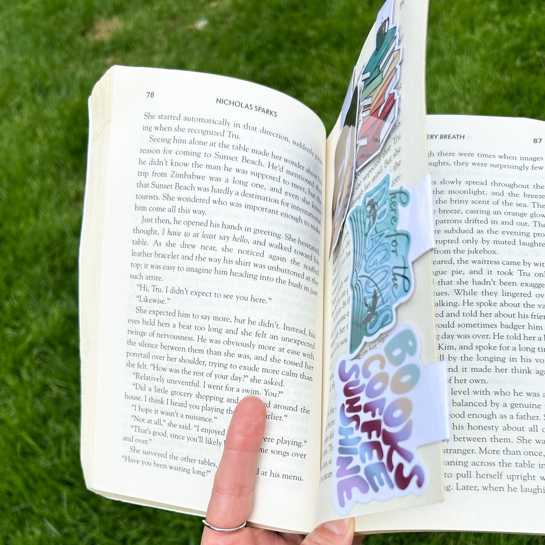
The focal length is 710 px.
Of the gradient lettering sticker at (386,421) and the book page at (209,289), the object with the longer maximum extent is the book page.
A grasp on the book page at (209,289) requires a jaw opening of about 11.5 cm.
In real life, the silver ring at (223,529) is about 1.8 cm long.
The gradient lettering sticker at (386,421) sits 28.6 cm from the camera.
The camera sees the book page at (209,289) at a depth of 33.5 cm.
